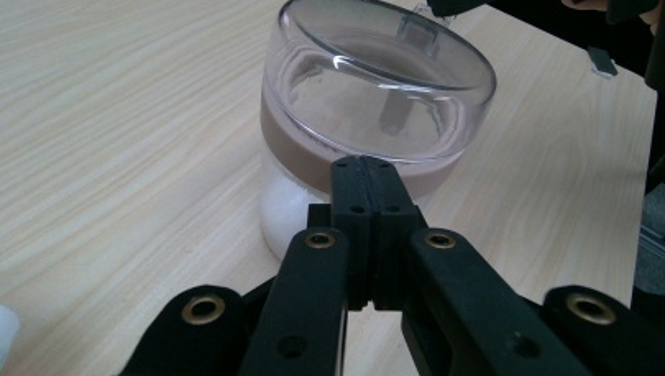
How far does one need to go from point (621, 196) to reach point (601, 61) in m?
0.200

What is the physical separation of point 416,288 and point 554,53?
404 millimetres

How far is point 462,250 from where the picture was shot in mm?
71

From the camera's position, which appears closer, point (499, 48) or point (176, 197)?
point (176, 197)

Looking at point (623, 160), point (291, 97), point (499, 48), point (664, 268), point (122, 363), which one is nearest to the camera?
point (291, 97)

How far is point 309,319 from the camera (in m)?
0.055

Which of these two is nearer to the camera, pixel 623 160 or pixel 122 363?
pixel 122 363

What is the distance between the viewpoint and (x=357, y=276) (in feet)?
0.277

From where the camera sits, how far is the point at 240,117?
9.54 inches

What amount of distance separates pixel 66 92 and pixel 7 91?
0.105 ft

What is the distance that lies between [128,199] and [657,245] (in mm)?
1456

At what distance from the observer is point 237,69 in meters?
0.272

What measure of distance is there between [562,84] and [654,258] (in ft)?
3.612

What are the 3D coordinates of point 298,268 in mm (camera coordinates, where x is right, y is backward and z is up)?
(-6, -67, -15)

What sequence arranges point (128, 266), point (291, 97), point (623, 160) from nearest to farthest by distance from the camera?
point (291, 97)
point (128, 266)
point (623, 160)

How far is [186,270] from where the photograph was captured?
176mm

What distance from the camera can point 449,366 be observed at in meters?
0.064

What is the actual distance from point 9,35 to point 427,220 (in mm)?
318

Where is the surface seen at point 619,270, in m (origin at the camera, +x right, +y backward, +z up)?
(0.178, -0.218, -0.051)

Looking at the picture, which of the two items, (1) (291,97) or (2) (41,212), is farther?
(2) (41,212)

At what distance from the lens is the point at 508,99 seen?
307 mm

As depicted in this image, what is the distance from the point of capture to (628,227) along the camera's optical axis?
240 mm

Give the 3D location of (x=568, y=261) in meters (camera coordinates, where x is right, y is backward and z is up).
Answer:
(0.144, -0.215, -0.045)
